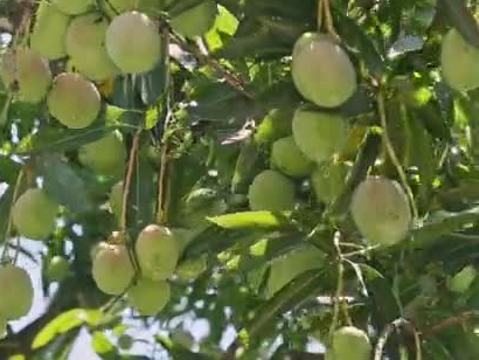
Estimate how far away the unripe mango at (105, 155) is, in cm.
681.8
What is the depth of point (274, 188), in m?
6.57
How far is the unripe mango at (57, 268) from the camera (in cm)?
813.8
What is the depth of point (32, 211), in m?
6.71
